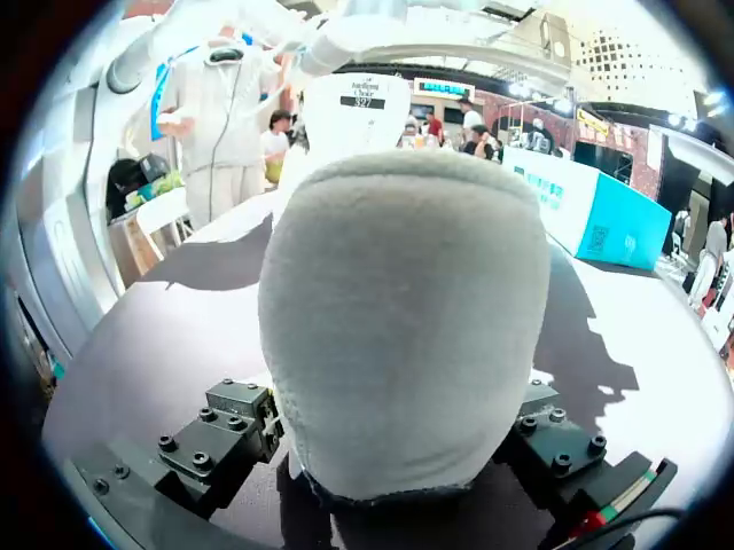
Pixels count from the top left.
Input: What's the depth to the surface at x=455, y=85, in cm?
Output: Estimated at 435.8 centimeters.
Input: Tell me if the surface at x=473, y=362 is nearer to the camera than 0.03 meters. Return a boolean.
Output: False
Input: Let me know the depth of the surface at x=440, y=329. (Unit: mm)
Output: Its depth is about 42 millimeters.
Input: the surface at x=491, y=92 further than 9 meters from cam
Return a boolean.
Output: False
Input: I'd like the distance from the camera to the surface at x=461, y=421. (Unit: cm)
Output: Maybe 4.5 centimeters.
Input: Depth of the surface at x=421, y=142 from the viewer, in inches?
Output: Estimated at 91.6 inches.
